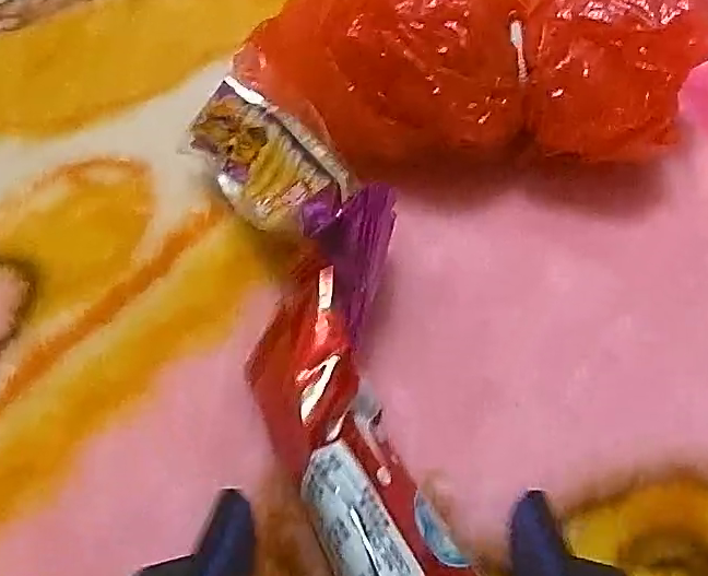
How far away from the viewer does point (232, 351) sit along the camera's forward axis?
0.479 ft

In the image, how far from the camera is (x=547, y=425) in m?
0.129

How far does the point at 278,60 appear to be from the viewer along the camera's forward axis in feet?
0.543

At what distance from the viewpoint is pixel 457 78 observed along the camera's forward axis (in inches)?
5.90

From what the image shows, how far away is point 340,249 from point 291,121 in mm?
50

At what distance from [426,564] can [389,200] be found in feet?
0.222

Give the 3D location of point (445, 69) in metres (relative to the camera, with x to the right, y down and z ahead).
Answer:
(0.021, -0.051, 0.150)

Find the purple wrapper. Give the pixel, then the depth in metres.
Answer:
(269, 152), 0.165 metres

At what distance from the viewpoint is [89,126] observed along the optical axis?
208mm

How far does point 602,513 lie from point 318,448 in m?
0.056

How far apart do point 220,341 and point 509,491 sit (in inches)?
2.78

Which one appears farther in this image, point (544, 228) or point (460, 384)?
point (544, 228)

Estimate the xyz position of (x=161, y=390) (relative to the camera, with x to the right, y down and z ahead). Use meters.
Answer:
(-0.042, 0.022, 0.141)

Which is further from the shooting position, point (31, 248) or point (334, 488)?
point (31, 248)

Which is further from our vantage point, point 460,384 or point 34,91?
point 34,91

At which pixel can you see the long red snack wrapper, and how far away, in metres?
[388,535], 0.098 metres

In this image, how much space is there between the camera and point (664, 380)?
0.435 feet

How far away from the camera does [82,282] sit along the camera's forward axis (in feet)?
0.535

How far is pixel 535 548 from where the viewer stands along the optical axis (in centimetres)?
9.5

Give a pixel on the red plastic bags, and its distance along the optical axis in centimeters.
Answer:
(497,63), 15.0 centimeters
